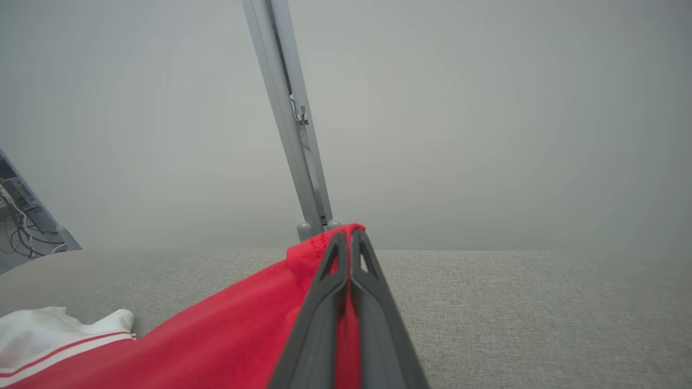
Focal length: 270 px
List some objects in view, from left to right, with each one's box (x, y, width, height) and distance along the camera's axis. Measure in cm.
1. gray metal post: [243, 0, 80, 236], 43.9 cm
2. gray metal post: [271, 0, 62, 221], 43.5 cm

